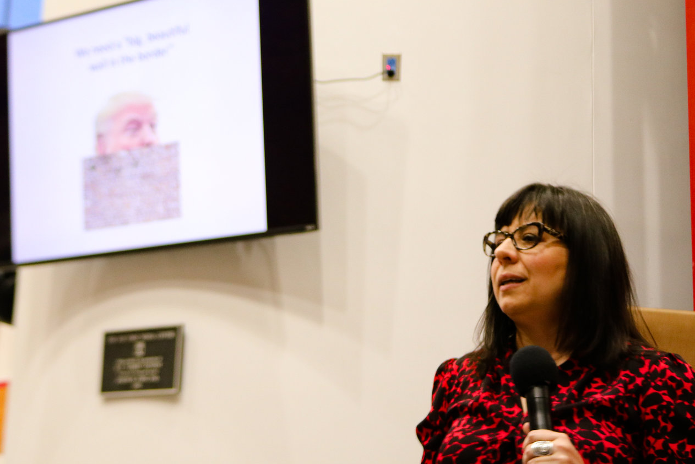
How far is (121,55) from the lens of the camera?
3225mm

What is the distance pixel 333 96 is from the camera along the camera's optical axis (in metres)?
3.06

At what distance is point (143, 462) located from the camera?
9.90 feet

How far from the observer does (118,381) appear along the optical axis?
123 inches

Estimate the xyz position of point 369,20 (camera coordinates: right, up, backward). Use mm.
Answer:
(79, 739, -3073)

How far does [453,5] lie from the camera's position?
3020 mm

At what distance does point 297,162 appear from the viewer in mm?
2854

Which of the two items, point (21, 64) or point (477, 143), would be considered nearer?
point (477, 143)

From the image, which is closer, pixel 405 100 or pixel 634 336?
pixel 634 336

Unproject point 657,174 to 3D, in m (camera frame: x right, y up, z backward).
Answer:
(1.02, 0.19, -2.82)

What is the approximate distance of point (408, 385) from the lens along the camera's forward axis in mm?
2750

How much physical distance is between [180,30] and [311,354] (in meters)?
1.23

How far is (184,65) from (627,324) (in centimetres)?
202

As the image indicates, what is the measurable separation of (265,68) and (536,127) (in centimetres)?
92

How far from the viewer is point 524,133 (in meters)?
2.88

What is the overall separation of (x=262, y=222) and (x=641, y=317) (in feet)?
4.39

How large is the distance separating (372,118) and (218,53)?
58cm

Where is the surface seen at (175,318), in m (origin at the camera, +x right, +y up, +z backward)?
(-0.61, -0.31, -3.12)

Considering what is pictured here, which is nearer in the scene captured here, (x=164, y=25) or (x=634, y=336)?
(x=634, y=336)

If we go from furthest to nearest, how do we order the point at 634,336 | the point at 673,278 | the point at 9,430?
the point at 9,430 > the point at 673,278 > the point at 634,336

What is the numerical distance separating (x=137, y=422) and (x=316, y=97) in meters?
1.31

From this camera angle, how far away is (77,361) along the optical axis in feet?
10.7

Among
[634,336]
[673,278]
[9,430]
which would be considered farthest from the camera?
[9,430]
